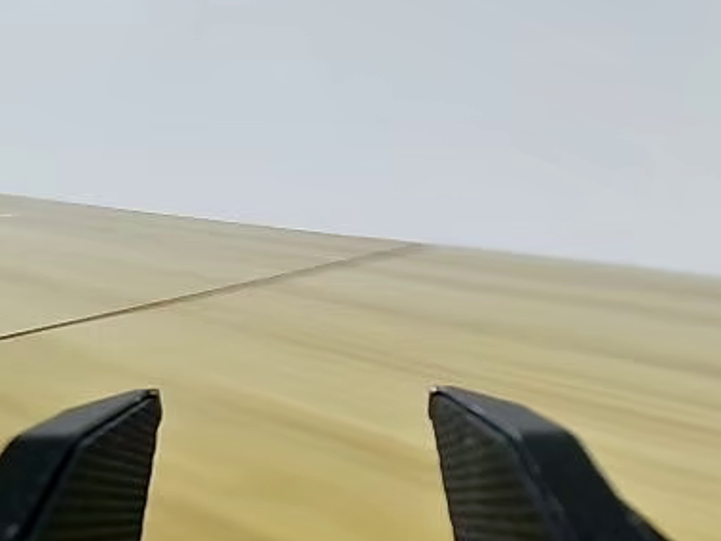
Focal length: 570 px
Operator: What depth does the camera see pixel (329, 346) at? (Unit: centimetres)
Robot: around 33 centimeters
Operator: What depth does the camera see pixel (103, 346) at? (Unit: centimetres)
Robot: around 30 centimeters
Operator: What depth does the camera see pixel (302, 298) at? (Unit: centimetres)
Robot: around 42 centimeters
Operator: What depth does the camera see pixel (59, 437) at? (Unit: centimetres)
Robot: around 6 centimeters
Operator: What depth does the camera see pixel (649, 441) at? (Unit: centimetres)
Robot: around 25 centimeters
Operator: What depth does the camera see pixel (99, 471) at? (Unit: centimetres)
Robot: around 7 centimeters
